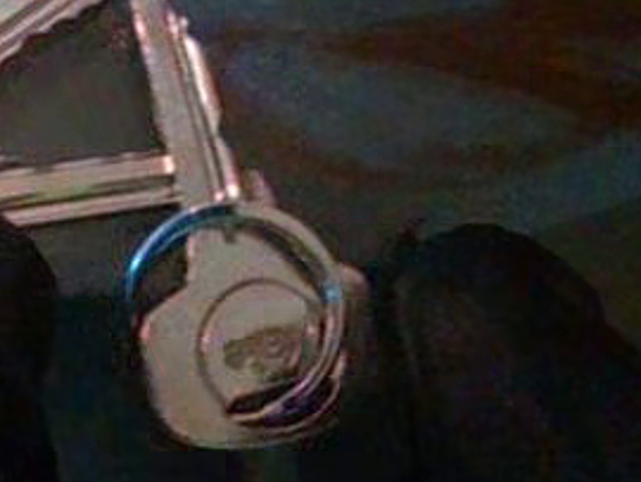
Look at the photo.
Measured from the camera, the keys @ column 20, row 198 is 11.0 centimetres away.
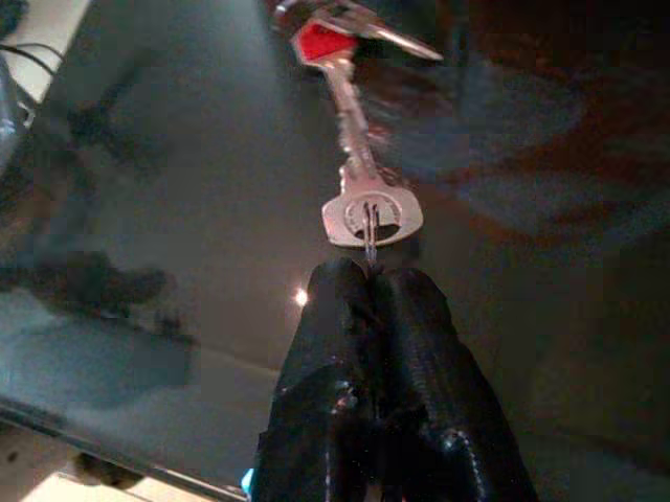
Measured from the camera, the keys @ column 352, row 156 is 13.0 centimetres away.
